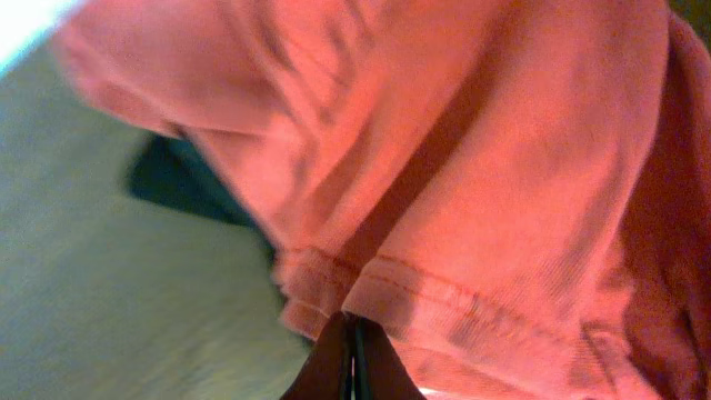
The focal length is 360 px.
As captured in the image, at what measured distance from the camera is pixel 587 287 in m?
0.114

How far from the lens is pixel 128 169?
0.649 ft

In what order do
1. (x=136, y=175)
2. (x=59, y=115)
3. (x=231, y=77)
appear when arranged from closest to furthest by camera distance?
(x=231, y=77)
(x=136, y=175)
(x=59, y=115)

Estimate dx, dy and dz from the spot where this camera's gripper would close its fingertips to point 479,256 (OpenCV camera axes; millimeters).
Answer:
(38, -18, 12)

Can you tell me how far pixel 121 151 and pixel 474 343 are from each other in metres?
0.208

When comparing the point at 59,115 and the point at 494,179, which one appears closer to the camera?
the point at 494,179

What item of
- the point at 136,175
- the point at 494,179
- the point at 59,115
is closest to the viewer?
the point at 494,179

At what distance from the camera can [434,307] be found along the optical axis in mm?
104

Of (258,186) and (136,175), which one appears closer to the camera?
(258,186)

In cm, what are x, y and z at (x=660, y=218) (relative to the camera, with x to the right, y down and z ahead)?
(10.6, 0.7, 12.3)

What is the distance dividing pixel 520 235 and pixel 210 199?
0.430ft

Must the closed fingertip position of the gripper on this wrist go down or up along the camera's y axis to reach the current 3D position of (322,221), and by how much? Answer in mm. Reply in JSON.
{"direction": "up", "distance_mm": 27}

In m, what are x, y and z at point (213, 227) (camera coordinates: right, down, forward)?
(-0.071, 0.015, 0.185)

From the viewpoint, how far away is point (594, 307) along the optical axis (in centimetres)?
12.0

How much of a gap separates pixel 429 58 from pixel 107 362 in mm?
207

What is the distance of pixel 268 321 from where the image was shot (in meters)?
0.168

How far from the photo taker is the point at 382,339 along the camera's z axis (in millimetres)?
75

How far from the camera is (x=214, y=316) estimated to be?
17.4 cm

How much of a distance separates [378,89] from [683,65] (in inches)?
3.96

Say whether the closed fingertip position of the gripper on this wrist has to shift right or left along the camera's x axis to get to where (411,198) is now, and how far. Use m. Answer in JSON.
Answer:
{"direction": "right", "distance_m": 0.019}

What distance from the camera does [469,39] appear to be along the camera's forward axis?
114 mm

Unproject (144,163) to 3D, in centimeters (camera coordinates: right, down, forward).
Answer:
(-10.9, -1.8, 18.9)

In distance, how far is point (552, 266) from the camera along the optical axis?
0.361 feet

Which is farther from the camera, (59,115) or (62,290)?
(59,115)

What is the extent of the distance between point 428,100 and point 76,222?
0.673 ft

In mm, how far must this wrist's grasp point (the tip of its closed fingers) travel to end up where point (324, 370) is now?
33
